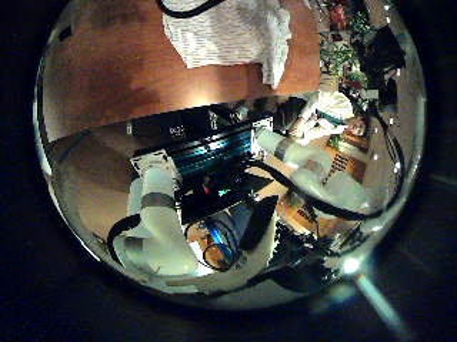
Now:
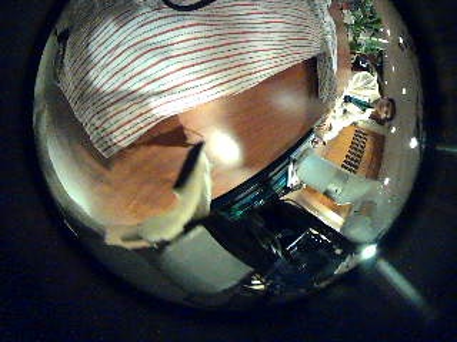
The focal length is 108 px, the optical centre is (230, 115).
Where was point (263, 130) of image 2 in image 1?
[230, 82]
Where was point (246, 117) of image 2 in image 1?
[225, 74]
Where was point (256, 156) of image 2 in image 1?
[226, 91]
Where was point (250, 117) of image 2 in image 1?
[226, 75]
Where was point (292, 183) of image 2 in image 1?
[254, 151]
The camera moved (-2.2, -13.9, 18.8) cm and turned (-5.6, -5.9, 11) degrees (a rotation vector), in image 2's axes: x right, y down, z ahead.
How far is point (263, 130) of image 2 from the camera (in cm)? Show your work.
Same point in image 1: (230, 82)
Lens distortion: small
Corrected for the turn = (230, 82) rotated by (5.6, 5.9, -11) degrees = (234, 70)
Disparity in y = 70 - 130 = -60 px
Pixels from centre = 70 - 115 = -45 px
Depth = (focal length · move down - pixels from centre · move ahead) / disparity = (108 · (-13.9) - (-45) · 18.8) / (-60) = (-1501.2 - (-846)) / (-60) = -655.2 / (-60) = 10.9 cm
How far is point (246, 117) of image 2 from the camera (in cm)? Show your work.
Same point in image 1: (225, 74)
Lens distortion: small
Corrected for the turn = (225, 74) rotated by (5.6, 5.9, -11) degrees = (227, 62)
Disparity in y = 62 - 117 = -55 px
Pixels from centre = 62 - 115 = -53 px
Depth = (focal length · move down - pixels from centre · move ahead) / disparity = (108 · (-13.9) - (-53) · 18.8) / (-55) = (-1501.2 - (-996.4)) / (-55) = -504.8 / (-55) = 9.2 cm
